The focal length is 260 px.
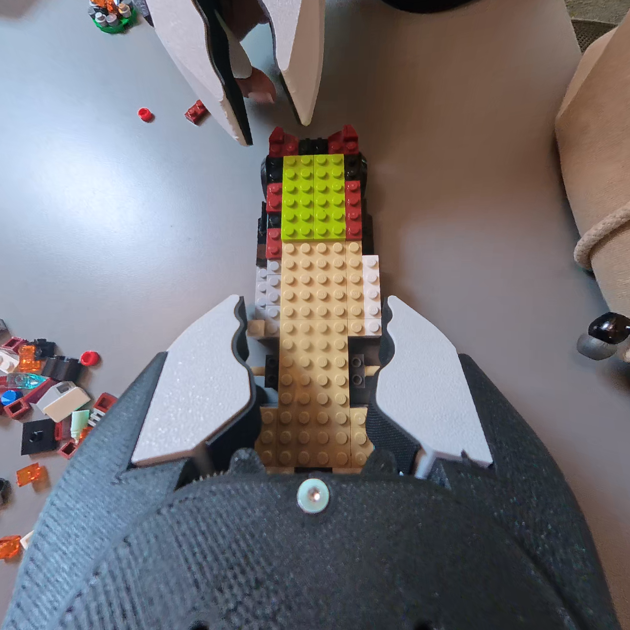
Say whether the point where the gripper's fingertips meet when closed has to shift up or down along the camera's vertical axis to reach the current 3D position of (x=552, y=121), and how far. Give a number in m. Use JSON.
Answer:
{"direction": "up", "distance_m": 0.111}

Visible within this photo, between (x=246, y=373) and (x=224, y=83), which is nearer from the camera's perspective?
(x=246, y=373)

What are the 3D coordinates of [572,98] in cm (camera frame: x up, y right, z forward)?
(12.4, 14.8, 15.2)

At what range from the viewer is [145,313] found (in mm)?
151

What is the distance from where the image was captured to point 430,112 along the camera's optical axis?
17.0 centimetres

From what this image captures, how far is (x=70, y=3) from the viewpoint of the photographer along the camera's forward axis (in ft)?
0.671

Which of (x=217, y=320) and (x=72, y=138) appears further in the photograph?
(x=72, y=138)

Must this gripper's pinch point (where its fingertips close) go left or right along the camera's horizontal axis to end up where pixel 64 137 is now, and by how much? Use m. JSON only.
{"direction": "left", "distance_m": 0.169}

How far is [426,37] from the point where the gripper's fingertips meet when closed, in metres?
0.202

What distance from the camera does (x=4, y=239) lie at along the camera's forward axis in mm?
164

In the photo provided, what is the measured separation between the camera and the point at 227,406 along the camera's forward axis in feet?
0.233

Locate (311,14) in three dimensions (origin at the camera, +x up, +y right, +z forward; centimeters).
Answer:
(11.7, -0.1, 10.2)

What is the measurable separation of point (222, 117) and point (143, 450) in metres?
0.143

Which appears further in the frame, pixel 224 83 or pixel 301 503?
pixel 224 83

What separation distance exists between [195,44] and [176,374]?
0.138 meters

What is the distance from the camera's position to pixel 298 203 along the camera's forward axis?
0.136 metres

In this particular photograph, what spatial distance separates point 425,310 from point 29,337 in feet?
0.735

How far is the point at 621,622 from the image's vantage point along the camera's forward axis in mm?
112

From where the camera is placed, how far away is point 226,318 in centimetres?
10.6

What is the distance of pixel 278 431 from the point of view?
4.59 inches

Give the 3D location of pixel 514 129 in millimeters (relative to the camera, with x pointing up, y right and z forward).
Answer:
(116, 124, 164)

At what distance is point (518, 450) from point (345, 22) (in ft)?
0.895

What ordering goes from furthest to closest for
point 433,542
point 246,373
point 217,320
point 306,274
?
point 306,274 → point 217,320 → point 246,373 → point 433,542

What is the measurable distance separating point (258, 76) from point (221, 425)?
0.195 metres

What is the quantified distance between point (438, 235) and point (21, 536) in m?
0.266

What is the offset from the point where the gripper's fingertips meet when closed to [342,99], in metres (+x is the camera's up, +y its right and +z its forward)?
(0.134, 0.019, 0.031)

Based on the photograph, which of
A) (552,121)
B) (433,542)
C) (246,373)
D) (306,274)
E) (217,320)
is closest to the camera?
(433,542)
